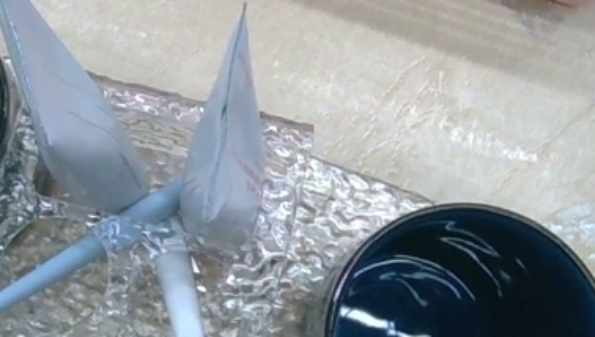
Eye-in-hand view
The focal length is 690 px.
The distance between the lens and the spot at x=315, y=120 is 12.8 in.
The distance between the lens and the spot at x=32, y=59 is 5.5 in.
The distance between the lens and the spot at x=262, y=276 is 8.9 in.
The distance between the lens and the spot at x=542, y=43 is 13.7 in.
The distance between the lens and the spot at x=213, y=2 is 13.1 in.
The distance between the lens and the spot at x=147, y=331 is 8.6 in.
